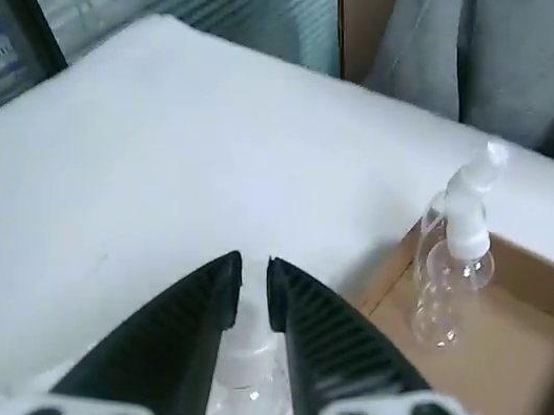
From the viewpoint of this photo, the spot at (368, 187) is 18 in away.
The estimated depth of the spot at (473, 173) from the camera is 11 in.
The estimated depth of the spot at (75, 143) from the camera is 21 in.
